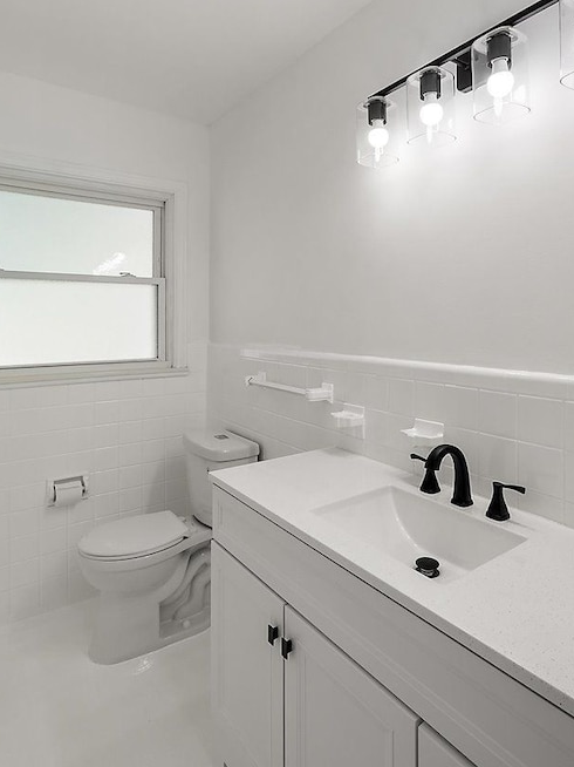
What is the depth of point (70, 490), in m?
2.398
